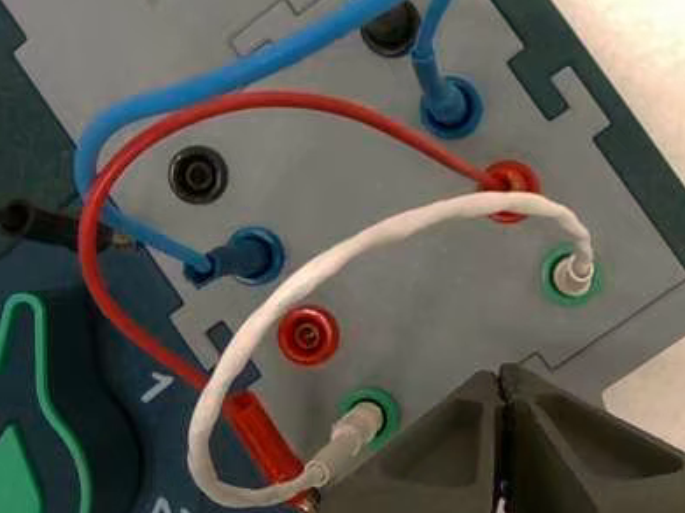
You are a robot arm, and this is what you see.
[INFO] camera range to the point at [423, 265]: 0.172 meters
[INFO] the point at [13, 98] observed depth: 0.202 meters
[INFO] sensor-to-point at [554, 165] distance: 0.163 meters
